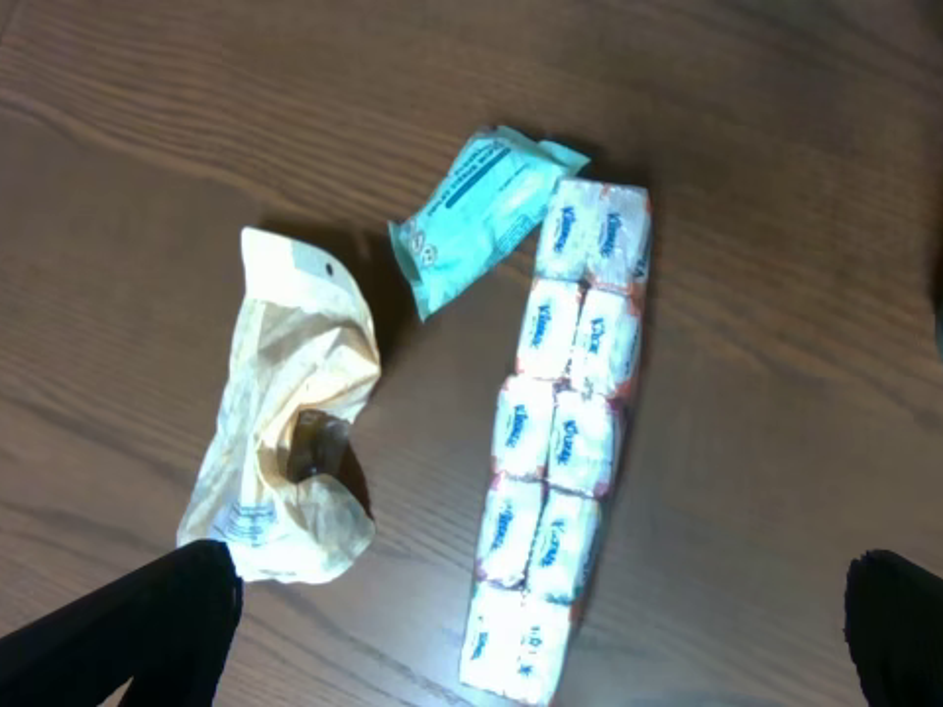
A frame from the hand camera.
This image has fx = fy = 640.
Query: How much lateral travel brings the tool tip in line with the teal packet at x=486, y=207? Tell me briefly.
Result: Probably 3.1cm left.
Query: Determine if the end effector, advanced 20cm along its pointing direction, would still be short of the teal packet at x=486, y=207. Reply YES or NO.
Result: YES.
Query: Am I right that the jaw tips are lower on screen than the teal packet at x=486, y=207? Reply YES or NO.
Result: YES.
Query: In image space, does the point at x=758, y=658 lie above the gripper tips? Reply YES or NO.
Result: NO.
